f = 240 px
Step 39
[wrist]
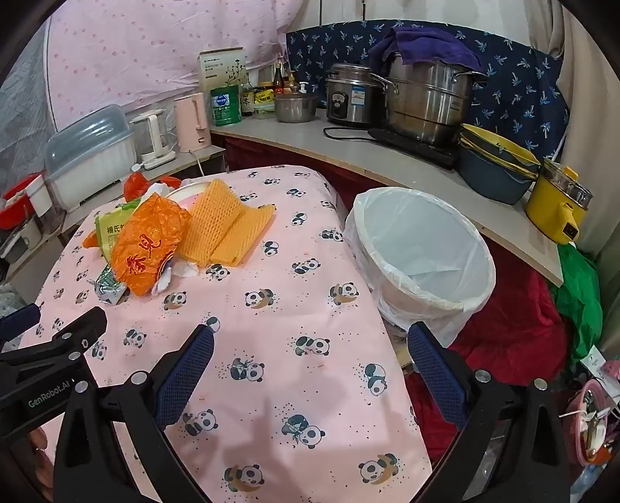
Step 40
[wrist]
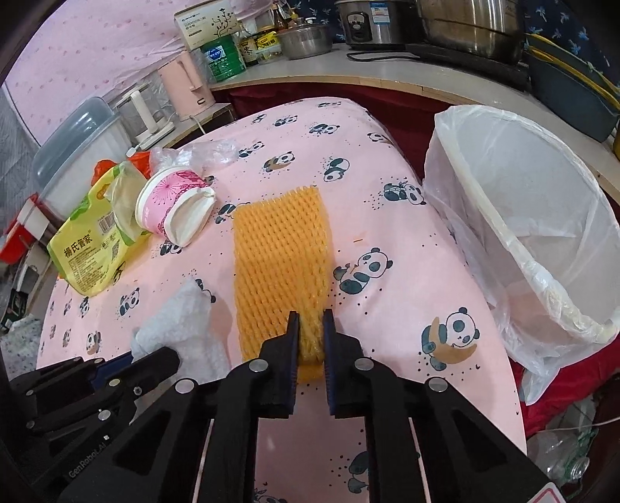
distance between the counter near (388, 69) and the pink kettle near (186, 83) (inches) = 25.2
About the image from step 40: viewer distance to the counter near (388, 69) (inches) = 12.6
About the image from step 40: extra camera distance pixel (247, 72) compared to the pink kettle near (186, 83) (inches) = 3.2
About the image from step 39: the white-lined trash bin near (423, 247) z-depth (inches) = 18.5
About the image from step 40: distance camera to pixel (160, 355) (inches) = 4.4
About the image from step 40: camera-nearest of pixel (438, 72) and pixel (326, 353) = pixel (326, 353)
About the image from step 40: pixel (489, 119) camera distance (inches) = 6.8
